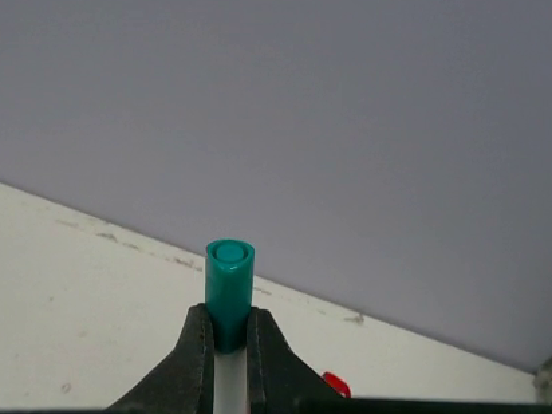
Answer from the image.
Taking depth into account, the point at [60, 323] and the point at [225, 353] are 30.9 centimeters apart.
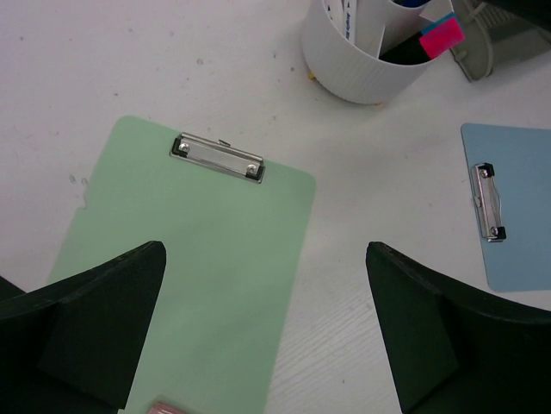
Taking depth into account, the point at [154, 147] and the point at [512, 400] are 34.5 centimeters apart.
